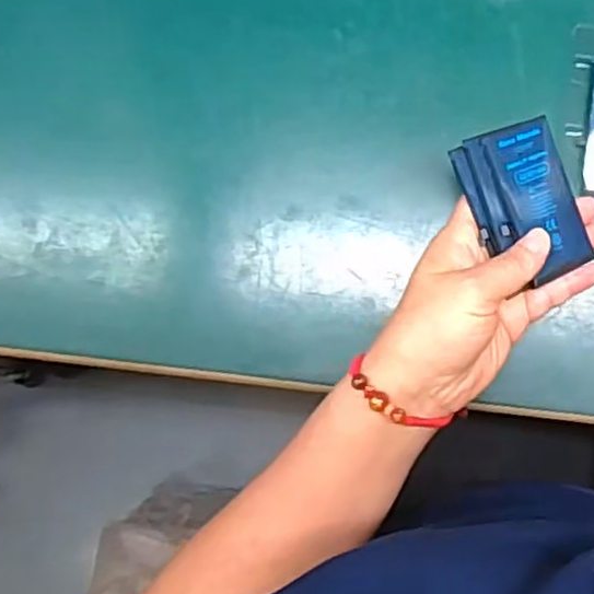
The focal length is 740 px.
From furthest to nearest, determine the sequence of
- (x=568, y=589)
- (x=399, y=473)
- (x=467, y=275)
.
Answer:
(x=399, y=473) → (x=467, y=275) → (x=568, y=589)

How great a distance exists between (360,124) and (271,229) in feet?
0.27

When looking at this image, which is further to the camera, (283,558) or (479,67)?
(479,67)

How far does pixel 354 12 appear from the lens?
446 millimetres

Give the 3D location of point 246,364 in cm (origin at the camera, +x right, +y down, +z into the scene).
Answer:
(-2.5, 3.8, 44.6)

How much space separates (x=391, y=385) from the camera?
1.204ft

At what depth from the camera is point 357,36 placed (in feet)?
1.46

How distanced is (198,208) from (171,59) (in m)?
0.09

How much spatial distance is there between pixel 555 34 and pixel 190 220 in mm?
247

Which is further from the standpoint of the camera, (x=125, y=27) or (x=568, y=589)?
(x=125, y=27)

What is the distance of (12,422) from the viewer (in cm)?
130.3

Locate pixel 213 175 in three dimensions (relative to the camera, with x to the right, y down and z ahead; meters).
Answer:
(-0.047, -0.075, 0.460)

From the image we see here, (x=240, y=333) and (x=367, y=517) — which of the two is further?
(x=240, y=333)

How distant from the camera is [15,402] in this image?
1275mm

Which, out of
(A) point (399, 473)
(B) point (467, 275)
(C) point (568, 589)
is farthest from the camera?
(A) point (399, 473)

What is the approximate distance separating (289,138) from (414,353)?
165 mm

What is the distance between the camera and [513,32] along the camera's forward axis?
42.3cm

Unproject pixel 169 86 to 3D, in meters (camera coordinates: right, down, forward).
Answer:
(-0.075, -0.129, 0.465)

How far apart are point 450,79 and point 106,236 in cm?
22.6

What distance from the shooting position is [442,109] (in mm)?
431

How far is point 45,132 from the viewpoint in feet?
1.59

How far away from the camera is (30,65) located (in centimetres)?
48.8

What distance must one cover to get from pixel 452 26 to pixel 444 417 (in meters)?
0.23
